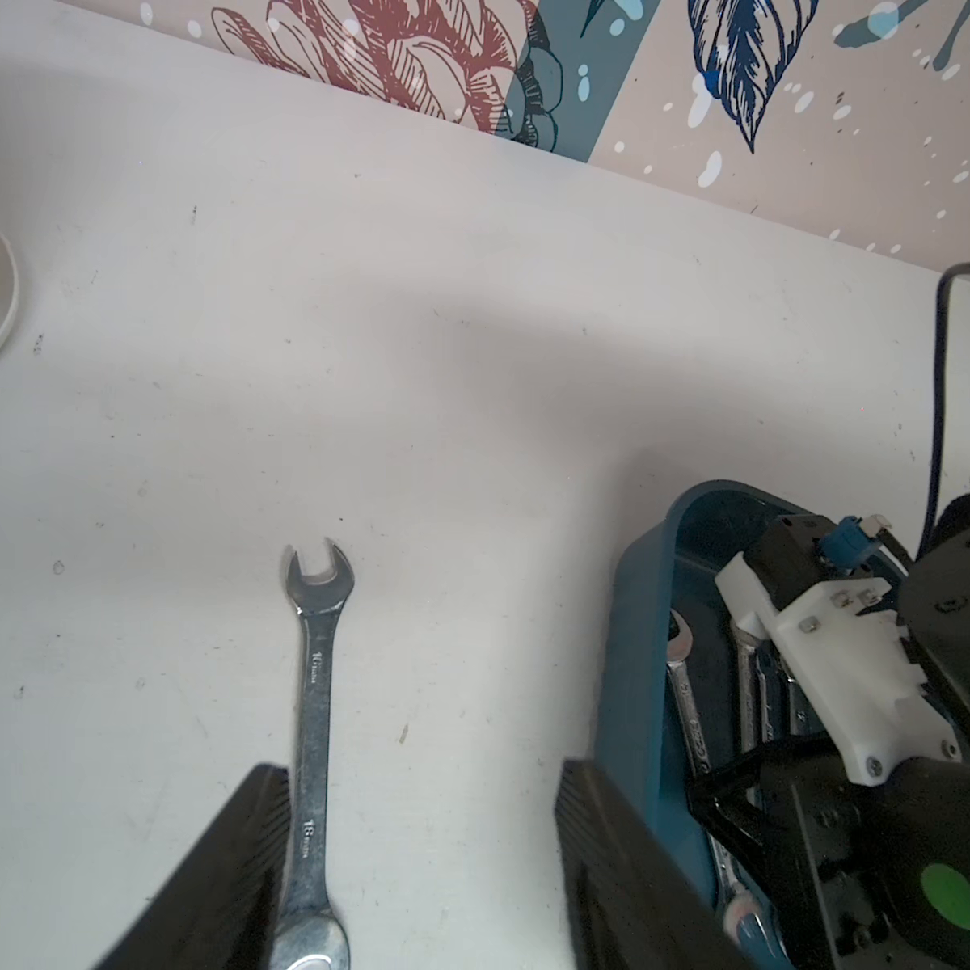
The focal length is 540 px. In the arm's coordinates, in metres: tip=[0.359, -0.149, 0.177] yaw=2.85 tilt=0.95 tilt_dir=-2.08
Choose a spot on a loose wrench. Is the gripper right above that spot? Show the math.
Loose wrench: at (314, 697)
Spot straight below the gripper: (318, 766)
Error right in the image ≈ -0.004 m
Error up in the image ≈ 0.026 m
Image right, in the arm's axes = (cos(yaw), sin(yaw)) = (cos(2.85), sin(2.85)) = (-0.958, 0.287)
Image up, in the arm's axes = (-sin(yaw), cos(yaw)) = (-0.287, -0.958)
Move = error right * image right + error up * image up = -0.004 * (-0.958, 0.287) + 0.026 * (-0.287, -0.958) = (-0.004, -0.026) m
Target = tip + move = (0.359, -0.149) + (-0.004, -0.026) = (0.355, -0.175) m
Distance to move = sqrt((-0.004)^2 + (-0.026)^2) = 0.026 m
Lined up (within 0.02 m)? 0.026 >= 0.02, so no
